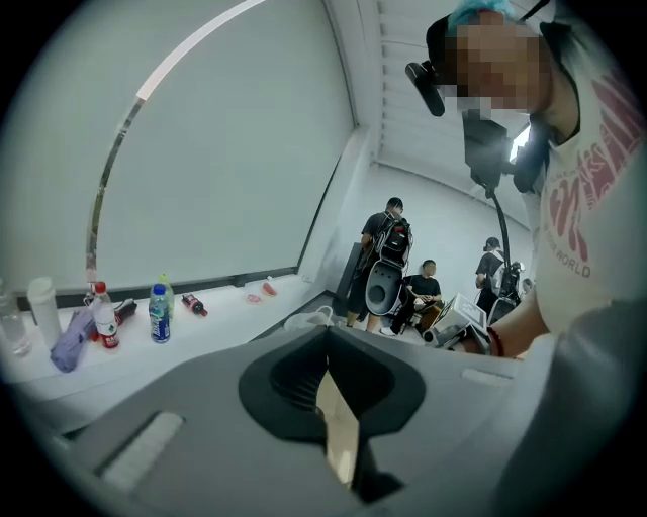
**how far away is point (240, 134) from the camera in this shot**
About 562 mm

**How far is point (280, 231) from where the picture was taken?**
About 1265 mm

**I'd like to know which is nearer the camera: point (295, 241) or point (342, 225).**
Point (295, 241)

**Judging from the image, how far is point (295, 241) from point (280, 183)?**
About 720 mm

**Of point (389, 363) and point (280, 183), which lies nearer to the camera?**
Point (389, 363)

